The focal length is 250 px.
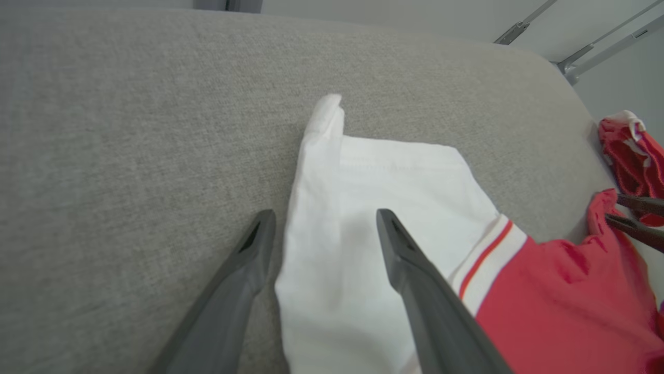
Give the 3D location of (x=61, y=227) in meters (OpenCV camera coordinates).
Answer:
(-0.080, 0.008, 0.072)

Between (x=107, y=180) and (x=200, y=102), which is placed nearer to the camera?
(x=107, y=180)

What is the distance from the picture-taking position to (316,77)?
5.81 inches

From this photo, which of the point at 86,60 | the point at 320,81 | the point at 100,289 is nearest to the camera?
the point at 100,289

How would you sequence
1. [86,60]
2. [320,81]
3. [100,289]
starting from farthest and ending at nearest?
[320,81] > [86,60] > [100,289]

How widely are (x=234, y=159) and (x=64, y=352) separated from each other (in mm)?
77

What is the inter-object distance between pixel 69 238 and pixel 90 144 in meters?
0.033

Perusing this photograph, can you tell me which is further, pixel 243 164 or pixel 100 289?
pixel 243 164

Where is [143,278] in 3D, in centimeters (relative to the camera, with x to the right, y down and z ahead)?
(-5.8, 2.4, 7.6)

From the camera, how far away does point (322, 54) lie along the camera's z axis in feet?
0.528

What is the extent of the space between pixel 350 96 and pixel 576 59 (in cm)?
124.4

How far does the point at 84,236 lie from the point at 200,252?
0.108 ft

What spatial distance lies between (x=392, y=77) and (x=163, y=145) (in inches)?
6.07

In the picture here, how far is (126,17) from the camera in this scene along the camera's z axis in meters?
0.110

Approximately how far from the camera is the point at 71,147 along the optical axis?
0.263 feet

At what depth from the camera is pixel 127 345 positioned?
0.069 meters

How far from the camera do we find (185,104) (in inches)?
4.09

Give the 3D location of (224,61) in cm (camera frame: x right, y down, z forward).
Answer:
(-5.2, -6.8, 12.3)

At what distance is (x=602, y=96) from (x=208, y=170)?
131.1 cm

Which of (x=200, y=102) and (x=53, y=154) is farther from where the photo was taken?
(x=200, y=102)

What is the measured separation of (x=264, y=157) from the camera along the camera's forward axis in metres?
0.110

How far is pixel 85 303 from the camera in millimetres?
68

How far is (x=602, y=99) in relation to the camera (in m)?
0.847
